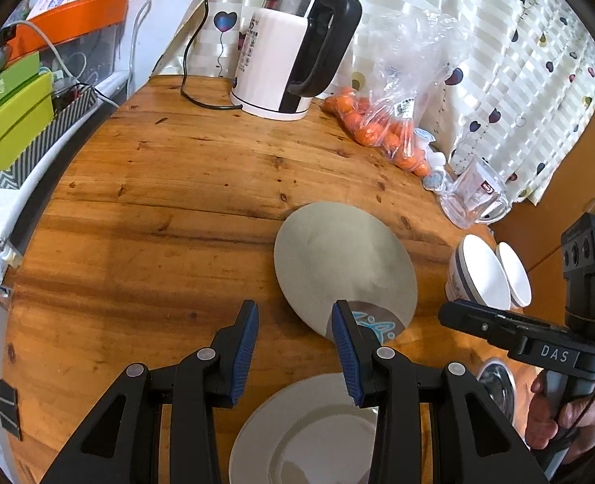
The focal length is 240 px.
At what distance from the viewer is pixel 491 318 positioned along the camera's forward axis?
12.1cm

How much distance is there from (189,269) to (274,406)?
0.122 metres

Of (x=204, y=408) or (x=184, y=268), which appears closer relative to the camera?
(x=204, y=408)

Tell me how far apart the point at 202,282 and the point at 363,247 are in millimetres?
159

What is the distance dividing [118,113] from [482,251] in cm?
56.6

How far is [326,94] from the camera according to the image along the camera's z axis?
473 millimetres

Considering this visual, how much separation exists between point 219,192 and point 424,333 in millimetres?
262

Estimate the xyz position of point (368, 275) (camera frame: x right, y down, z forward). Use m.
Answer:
(0.070, 0.032, 0.229)

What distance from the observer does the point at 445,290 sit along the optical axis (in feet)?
0.880

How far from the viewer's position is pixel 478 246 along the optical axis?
0.254 metres

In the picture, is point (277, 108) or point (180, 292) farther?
point (277, 108)

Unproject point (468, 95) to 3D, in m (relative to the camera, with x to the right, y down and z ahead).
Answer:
(0.427, -0.366, 0.411)

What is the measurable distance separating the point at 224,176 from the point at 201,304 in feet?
0.471

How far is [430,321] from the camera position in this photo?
23.4 cm

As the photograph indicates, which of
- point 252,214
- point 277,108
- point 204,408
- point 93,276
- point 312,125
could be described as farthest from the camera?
point 312,125

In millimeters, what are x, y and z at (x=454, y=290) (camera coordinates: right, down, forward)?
(177, 54, 229)

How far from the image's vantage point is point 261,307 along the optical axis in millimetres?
186

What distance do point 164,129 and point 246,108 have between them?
139 mm

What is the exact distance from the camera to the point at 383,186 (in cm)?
34.7

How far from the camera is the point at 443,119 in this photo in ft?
1.668

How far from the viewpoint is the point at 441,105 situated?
19.15 inches

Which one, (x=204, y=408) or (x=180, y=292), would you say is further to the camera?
(x=180, y=292)

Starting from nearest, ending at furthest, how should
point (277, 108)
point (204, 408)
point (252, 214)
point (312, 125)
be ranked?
point (204, 408) < point (252, 214) < point (277, 108) < point (312, 125)
